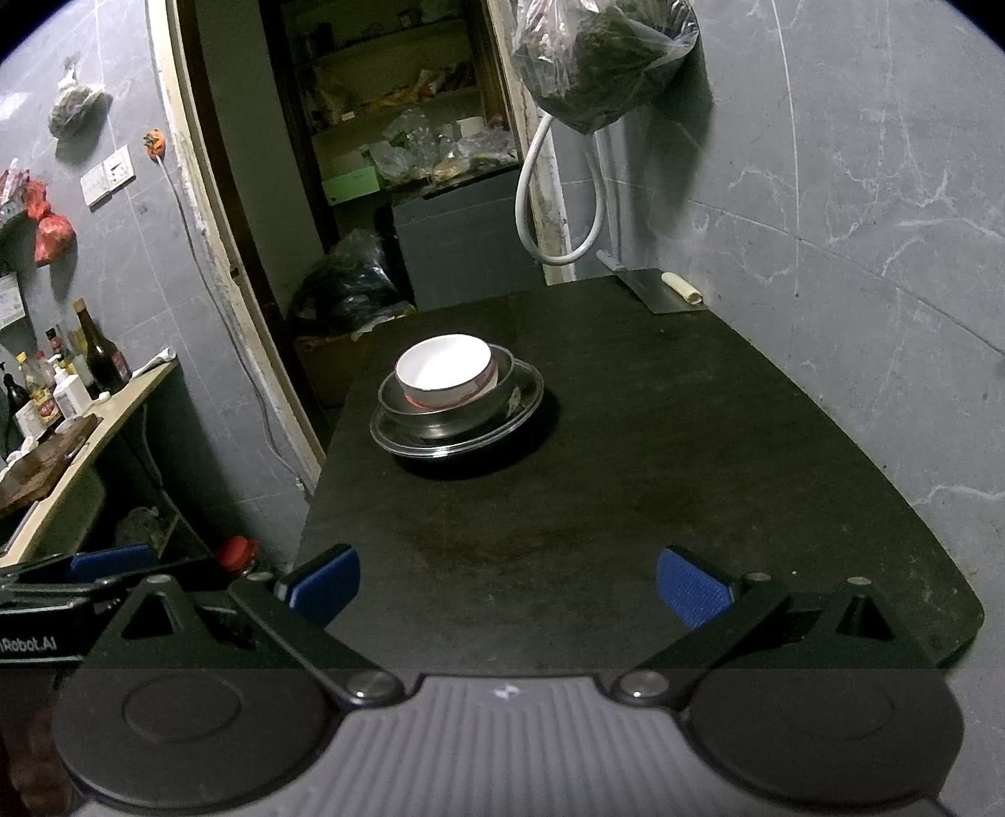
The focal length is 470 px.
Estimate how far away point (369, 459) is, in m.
0.446
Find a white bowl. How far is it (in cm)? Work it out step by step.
Pixel: (448, 370)
Edge pixels: (403, 390), (490, 350)
Apparent size = sqrt((490 - 403)**2 + (390 - 350)**2) = 96 px
Physical size ~ 8.6 cm
Depth = focal length * physical size / apparent size = 470 * 8.6 / 96 = 42.1 cm
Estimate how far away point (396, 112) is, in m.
1.683
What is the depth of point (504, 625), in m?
0.274
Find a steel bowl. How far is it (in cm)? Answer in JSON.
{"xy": [438, 423], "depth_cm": 39.2}
